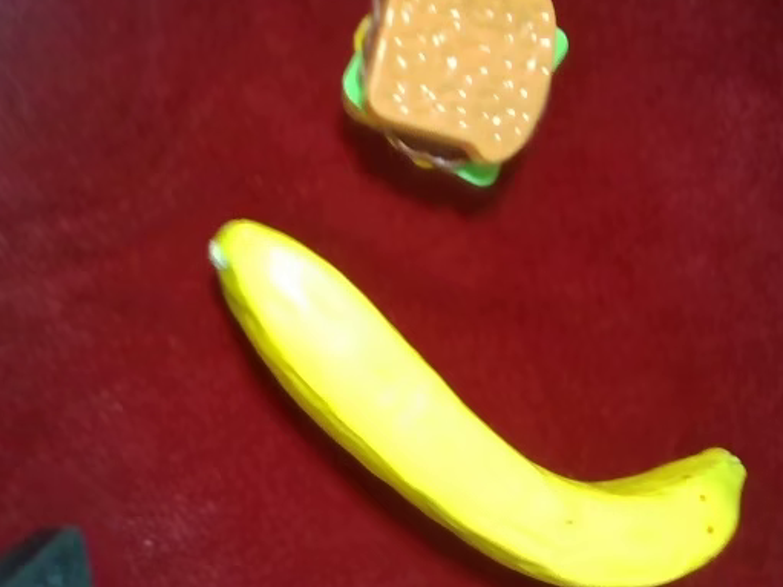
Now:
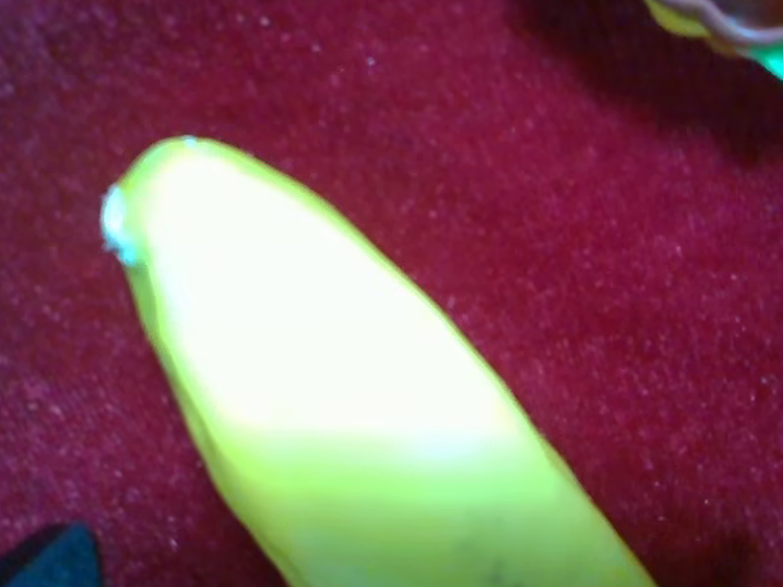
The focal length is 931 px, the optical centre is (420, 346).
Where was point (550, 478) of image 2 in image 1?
[392, 333]
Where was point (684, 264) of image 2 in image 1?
[449, 264]
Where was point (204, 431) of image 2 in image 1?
[260, 321]
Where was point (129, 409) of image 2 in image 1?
[213, 345]
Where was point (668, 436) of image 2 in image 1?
[456, 344]
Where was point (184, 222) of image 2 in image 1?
[246, 246]
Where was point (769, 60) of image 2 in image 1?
[459, 172]
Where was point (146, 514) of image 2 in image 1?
[223, 393]
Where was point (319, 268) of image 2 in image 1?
[296, 257]
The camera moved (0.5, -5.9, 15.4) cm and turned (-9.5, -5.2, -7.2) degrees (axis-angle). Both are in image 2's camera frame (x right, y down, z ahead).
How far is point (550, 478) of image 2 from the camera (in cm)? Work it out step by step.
In image 1: (392, 333)
Lens distortion: small
Without the rotation = (392, 333) rotated by (9.5, 5.2, 7.2) degrees = (489, 179)
Disparity in y = 179 - 478 = -299 px
Pixels from centre = 179 - 346 = -167 px
Depth = (focal length × move down - pixels from centre × move ahead) / disparity = (931 × (-5.9) - (-167) × 15.4) / (-299) = (-5492.9 - (-2571.8)) / (-299) = -2921.1 / (-299) = 9.8 cm
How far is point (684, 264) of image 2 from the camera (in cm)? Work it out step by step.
In image 1: (449, 264)
Lens distortion: small
Without the rotation = (449, 264) rotated by (9.5, 5.2, 7.2) degrees = (556, 114)
Disparity in y = 114 - 264 = -150 px
Pixels from centre = 114 - 346 = -232 px
Depth = (focal length × move down - pixels from centre × move ahead) / disparity = (931 × (-5.9) - (-232) × 15.4) / (-150) = (-5492.9 - (-3572.8)) / (-150) = -1920.1 / (-150) = 12.8 cm
